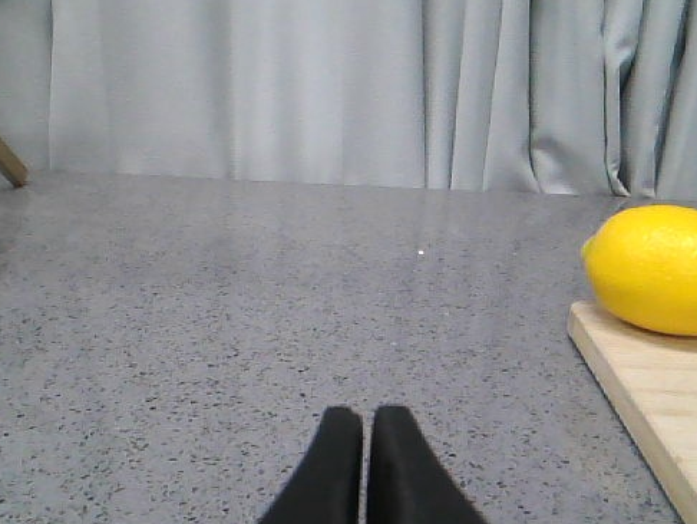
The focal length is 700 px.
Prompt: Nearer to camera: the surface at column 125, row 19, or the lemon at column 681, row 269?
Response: lemon at column 681, row 269

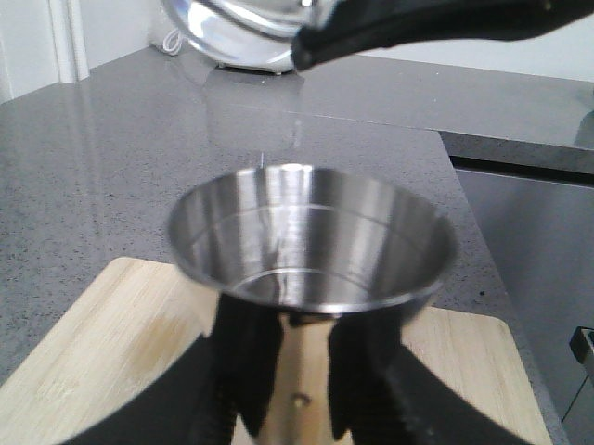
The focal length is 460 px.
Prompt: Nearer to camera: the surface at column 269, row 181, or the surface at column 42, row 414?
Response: surface at column 269, row 181

